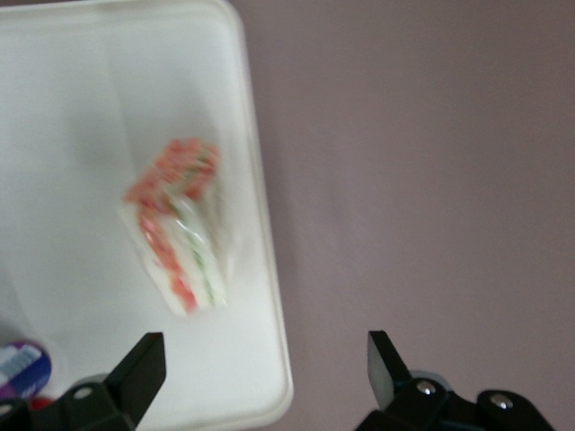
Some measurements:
The fingertips would come level with the beige tray located at 90,108 after a forward move of 146 mm.
The up/down offset of the beige tray located at 90,108 from the tool axis, in the tool frame, is 125 mm up.
The sideways correction needed to align the end effector with the sandwich located at 180,233 is 72 mm to the left.
The forward distance from the fingertips along the gripper's axis to the small purple-labelled bottle located at 18,368 is 108 mm.
The gripper's vertical error to the small purple-labelled bottle located at 18,368, expressed in its own frame, is 83 mm down.
Along the tool axis, the sandwich located at 180,233 sits beyond the tool tip by 100 mm.
With the gripper as reference, the beige tray located at 90,108 sits to the left.
